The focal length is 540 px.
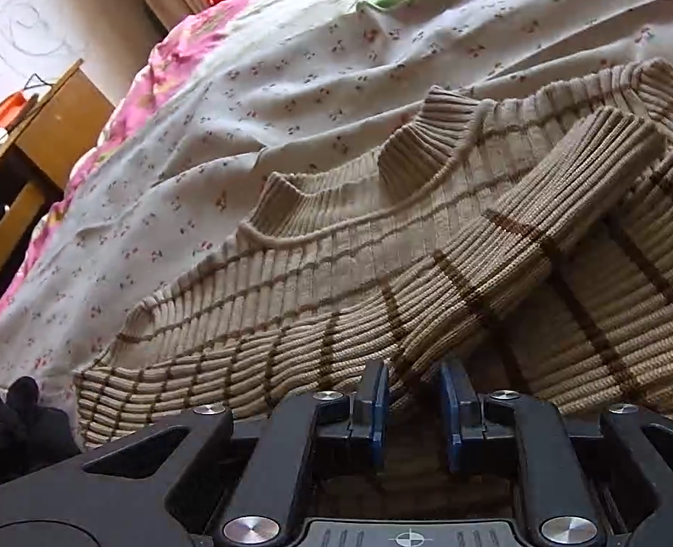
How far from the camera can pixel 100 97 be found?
151.2 centimetres

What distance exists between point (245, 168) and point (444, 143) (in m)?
0.18

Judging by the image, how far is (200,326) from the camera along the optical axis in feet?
1.05

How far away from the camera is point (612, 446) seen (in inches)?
2.92

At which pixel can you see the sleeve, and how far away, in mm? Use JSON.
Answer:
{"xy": [528, 234], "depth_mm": 160}

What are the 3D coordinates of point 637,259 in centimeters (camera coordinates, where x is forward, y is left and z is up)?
(16.3, -10.1, 0.4)

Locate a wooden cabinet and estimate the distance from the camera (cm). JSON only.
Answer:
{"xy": [6, 190], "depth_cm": 133.9}

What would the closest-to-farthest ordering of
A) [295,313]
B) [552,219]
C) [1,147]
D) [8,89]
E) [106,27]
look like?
[552,219], [295,313], [1,147], [8,89], [106,27]

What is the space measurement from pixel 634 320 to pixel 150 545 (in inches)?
5.98

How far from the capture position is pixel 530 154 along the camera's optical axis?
242 mm

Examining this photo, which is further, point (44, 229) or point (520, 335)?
point (44, 229)

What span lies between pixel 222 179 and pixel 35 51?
6.609 feet

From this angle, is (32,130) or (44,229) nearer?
(44,229)

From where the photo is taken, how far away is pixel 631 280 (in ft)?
0.53

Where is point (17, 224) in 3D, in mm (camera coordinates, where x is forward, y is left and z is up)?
(1277, 866, 117)

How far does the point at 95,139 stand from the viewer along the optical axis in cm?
148.0

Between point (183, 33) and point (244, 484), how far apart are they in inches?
52.41

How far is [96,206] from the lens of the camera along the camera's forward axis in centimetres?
60.6

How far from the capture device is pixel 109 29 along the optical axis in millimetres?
2154
